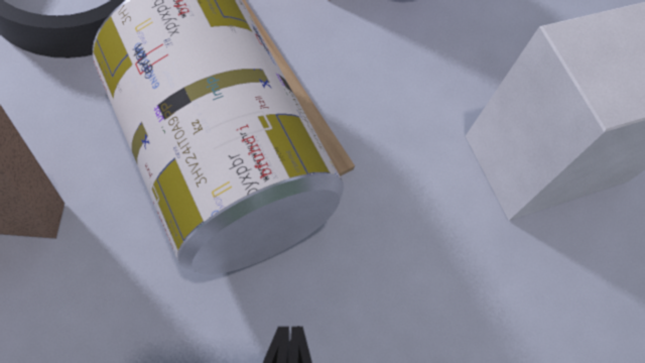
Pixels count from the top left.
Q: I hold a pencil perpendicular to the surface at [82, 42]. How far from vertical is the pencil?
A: 90 degrees
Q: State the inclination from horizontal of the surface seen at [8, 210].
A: 90 degrees
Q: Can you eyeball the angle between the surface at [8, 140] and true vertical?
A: 0 degrees
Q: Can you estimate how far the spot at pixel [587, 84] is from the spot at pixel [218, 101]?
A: 142 mm
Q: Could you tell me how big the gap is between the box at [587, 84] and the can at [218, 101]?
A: 87 mm
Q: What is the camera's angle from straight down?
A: 26 degrees
